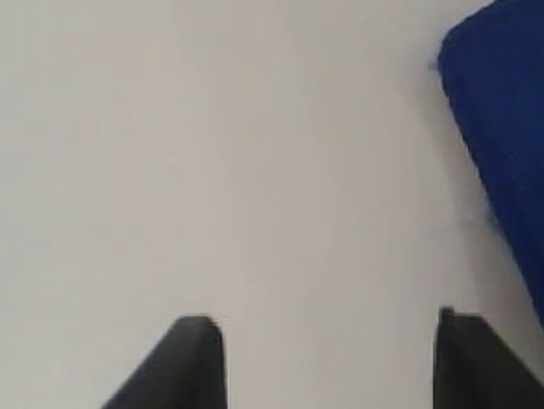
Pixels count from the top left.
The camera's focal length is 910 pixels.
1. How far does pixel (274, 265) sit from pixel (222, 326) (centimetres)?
Approx. 1.8 cm
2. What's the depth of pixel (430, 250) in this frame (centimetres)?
Approx. 20.7 cm
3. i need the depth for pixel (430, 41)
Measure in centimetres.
Approx. 21.7 cm
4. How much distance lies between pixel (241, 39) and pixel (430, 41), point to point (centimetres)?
Approx. 4.7 cm
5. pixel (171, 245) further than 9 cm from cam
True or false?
True
